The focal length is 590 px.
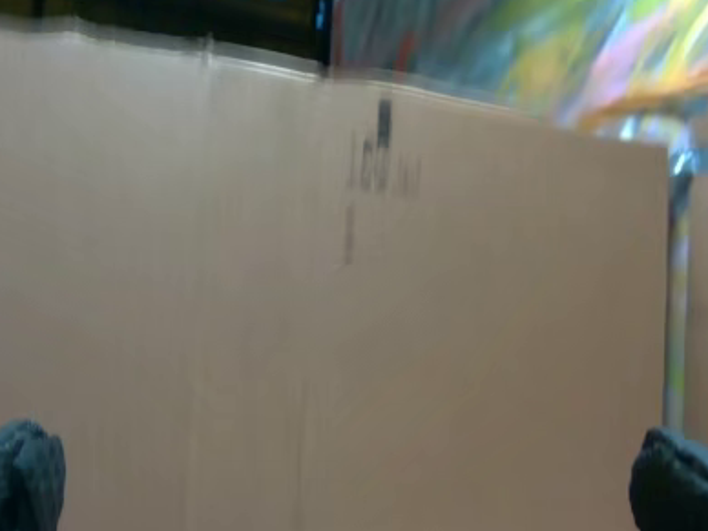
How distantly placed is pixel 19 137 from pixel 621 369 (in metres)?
0.95

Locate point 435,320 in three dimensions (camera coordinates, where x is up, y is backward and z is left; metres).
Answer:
(-0.077, -0.849, -0.114)

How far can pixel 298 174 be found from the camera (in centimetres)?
76.6

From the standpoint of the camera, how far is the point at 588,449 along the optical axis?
976 mm

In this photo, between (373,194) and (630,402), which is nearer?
(373,194)

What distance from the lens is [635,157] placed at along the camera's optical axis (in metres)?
1.04

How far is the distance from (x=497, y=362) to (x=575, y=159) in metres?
0.36

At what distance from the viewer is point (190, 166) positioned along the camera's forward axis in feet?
2.32

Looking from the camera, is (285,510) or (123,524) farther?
(285,510)

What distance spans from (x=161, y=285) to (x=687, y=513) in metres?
0.67

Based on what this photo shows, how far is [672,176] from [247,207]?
85.7cm

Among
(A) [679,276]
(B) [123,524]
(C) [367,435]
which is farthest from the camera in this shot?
(A) [679,276]

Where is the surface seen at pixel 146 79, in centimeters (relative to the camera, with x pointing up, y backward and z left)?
(22.2, -68.9, 24.7)

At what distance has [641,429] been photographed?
1030 millimetres

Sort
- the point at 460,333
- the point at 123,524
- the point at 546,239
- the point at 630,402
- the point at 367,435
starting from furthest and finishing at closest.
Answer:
the point at 630,402 > the point at 546,239 > the point at 460,333 > the point at 367,435 > the point at 123,524

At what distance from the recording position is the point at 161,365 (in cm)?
68.6

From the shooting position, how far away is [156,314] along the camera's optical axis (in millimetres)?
686

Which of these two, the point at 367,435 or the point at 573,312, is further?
the point at 573,312

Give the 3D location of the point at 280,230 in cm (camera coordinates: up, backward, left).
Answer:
(4.4, -75.2, 9.5)

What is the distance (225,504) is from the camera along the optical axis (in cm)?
71.4

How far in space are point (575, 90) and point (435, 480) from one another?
1094mm

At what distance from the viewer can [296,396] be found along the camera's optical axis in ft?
2.48

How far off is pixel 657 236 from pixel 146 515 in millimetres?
929
